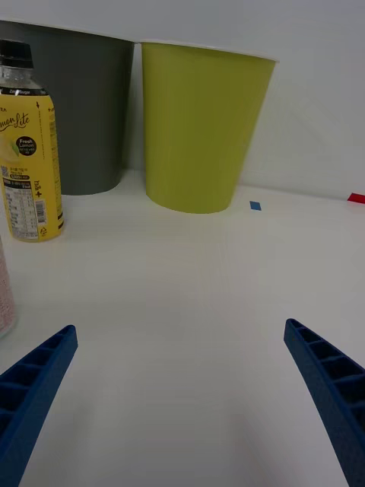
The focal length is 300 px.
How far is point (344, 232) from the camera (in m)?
0.50
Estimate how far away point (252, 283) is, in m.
0.35
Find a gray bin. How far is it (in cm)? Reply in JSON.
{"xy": [87, 114], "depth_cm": 43.2}
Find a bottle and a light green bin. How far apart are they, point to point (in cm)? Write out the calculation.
Bottle: pixel (26, 144), depth ≈ 30.2 cm
Light green bin: pixel (201, 125), depth ≈ 41.0 cm
Gap in the image plane ≈ 19.6 cm
Depth gap = 41.0 − 30.2 = 10.8 cm
Straight-line distance = √(gap in the image plane² + depth gap²) = √(19.6² + 10.8²) = 22.4 cm
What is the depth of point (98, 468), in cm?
17.6
